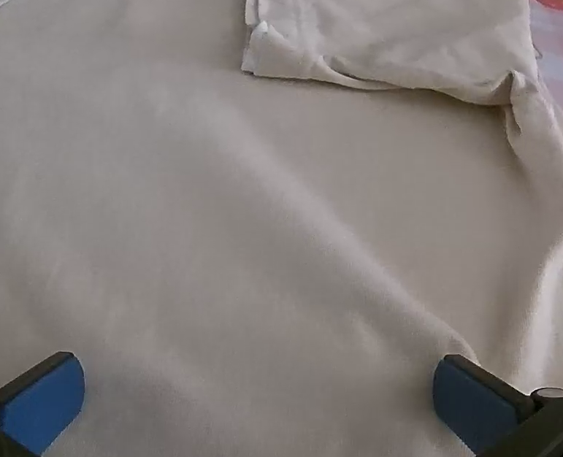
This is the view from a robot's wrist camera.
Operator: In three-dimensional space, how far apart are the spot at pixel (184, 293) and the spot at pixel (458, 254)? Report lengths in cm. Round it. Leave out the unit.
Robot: 9
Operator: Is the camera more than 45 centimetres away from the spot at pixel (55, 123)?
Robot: no
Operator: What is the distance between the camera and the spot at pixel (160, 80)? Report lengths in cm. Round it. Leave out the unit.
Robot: 23
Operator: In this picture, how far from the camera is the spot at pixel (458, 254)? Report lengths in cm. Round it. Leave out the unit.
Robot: 18
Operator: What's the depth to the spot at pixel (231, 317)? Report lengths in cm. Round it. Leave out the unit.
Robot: 16
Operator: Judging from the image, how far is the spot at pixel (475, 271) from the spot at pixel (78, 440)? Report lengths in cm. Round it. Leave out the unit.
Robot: 14
